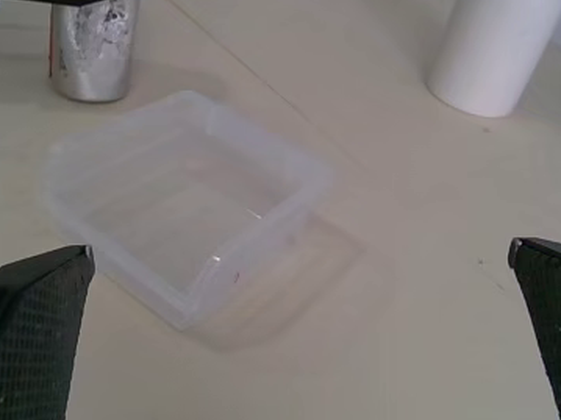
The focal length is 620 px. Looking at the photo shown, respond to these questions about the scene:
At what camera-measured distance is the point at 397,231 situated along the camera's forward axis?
14.63 inches

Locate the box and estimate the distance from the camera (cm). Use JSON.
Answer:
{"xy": [183, 195], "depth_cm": 34.8}

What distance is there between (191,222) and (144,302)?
0.062 meters

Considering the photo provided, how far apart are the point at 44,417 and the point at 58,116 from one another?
0.334 metres

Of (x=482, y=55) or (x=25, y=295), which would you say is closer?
(x=25, y=295)

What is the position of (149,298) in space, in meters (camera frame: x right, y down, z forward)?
(-0.061, 0.041, 0.283)

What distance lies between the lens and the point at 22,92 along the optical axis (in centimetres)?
39.2

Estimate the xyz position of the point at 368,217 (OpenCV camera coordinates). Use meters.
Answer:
(0.053, 0.004, 0.374)

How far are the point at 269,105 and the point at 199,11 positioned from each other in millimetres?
160

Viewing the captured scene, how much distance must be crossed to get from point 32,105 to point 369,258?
23.0 centimetres

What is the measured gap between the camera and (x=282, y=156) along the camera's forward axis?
36.5 cm

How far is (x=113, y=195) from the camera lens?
336 mm

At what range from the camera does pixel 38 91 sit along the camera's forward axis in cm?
39.8

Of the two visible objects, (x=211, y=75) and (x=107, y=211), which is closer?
(x=107, y=211)

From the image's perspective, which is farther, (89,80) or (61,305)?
(89,80)

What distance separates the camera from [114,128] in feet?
1.150

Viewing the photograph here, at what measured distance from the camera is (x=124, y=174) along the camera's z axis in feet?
1.161

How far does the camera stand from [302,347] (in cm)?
28.7
